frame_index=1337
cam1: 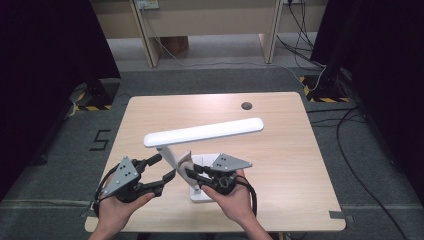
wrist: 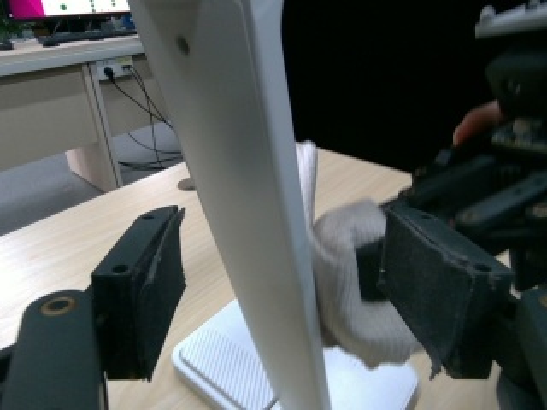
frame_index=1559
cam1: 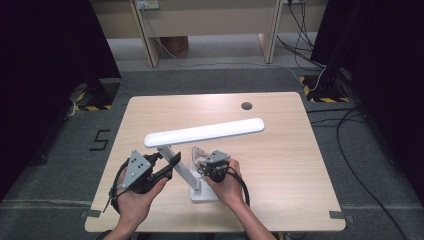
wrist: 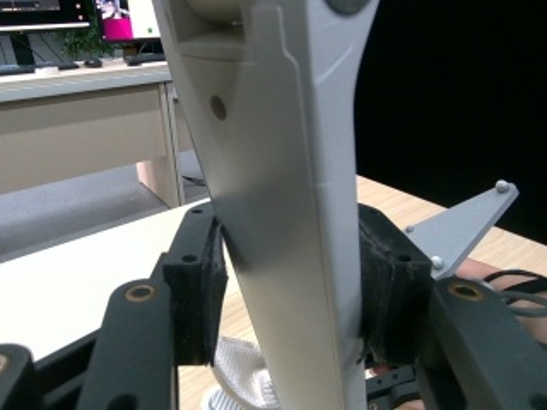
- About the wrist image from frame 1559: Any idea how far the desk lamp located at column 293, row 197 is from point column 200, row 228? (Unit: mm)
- 34 millimetres
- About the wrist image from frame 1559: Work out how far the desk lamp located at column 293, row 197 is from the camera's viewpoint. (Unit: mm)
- 65 millimetres
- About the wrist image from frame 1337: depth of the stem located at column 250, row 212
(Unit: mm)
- 113 millimetres
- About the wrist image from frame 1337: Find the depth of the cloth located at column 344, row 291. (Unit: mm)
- 147 millimetres
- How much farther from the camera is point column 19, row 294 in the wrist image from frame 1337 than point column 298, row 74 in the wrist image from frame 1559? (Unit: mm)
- 337 millimetres
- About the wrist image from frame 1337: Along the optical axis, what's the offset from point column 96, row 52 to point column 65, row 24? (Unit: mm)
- 245 millimetres
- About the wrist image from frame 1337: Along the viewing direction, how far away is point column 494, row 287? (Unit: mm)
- 69 millimetres
